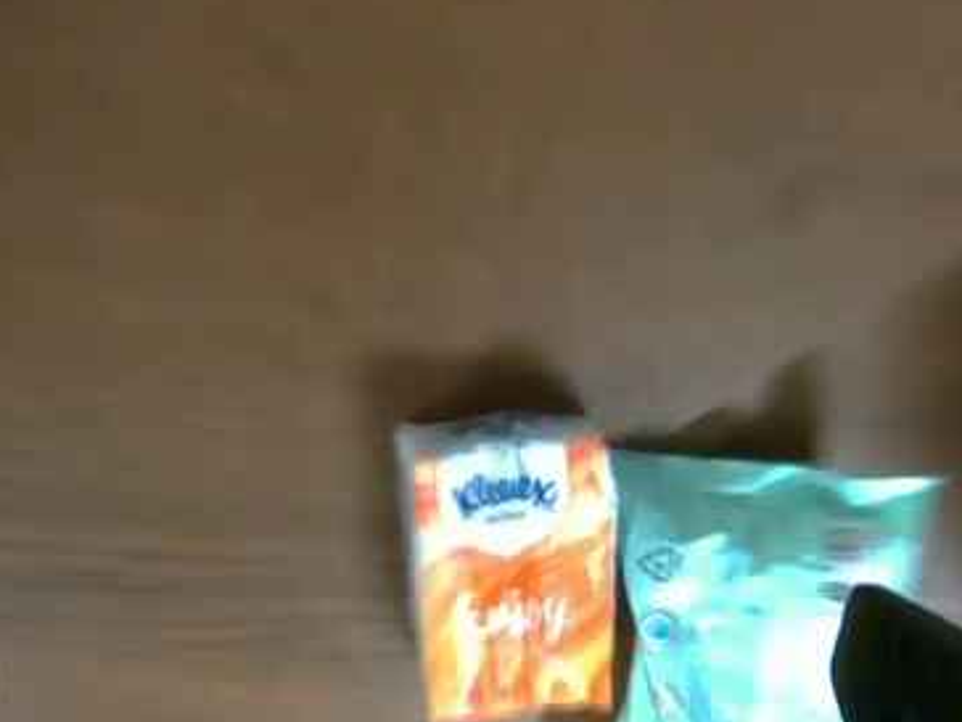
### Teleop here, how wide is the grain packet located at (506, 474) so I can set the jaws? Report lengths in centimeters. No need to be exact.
5 cm.

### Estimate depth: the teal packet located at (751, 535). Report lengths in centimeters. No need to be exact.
22 cm.

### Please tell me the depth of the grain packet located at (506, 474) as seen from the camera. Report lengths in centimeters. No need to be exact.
21 cm.

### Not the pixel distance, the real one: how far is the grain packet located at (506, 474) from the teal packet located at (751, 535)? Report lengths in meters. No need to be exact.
0.07 m.

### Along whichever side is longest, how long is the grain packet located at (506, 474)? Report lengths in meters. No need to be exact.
0.08 m.

